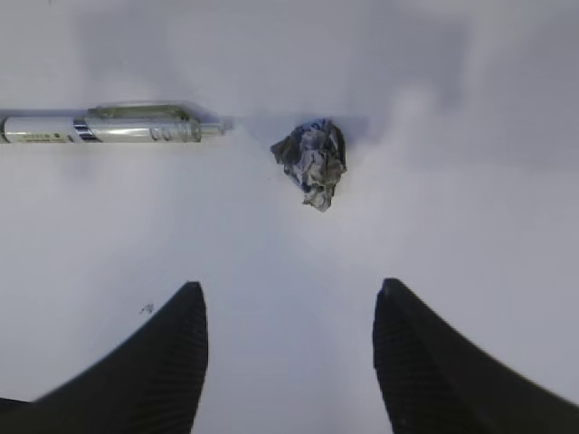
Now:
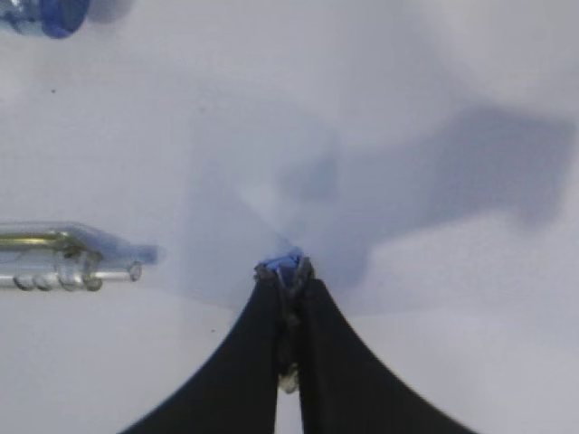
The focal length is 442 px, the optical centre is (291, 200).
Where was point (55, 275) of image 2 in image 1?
[175, 129]
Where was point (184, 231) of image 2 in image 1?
[251, 105]
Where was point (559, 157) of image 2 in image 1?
[483, 43]
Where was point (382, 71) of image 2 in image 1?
out of view
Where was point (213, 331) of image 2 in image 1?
[268, 177]
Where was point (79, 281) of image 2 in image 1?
[189, 134]
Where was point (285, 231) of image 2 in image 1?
[315, 102]
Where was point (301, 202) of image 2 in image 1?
[325, 81]
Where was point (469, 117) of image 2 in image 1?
[425, 20]
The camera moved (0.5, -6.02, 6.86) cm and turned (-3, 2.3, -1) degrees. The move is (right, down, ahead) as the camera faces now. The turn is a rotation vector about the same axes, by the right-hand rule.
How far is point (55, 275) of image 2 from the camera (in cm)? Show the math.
In image 1: (175, 129)
Lens distortion: small
With the camera's turn undone = (175, 129) rotated by (3, -2.3, 1) degrees = (156, 102)
Parallax in y = 102 − 275 = -173 px
Pixels from centre = 102 − 200 = -98 px
Depth = (focal length × move down − pixels from centre × move ahead) ÷ parallax = (442 × (-6.02) − (-98) × 6.86) ÷ (-173) = (-2660.84 − (-672.28)) ÷ (-173) = -1988.56 ÷ (-173) = 11.5 cm
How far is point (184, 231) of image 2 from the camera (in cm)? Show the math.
In image 1: (251, 105)
Lens distortion: small
With the camera's turn undone = (251, 105) rotated by (3, -2.3, 1) degrees = (234, 79)
Parallax in y = 79 − 231 = -152 px
Pixels from centre = 79 − 200 = -121 px
Depth = (focal length × move down − pixels from centre × move ahead) ÷ parallax = (442 × (-6.02) − (-121) × 6.86) ÷ (-152) = (-2660.84 − (-830.06)) ÷ (-152) = -1830.78 ÷ (-152) = 12.0 cm
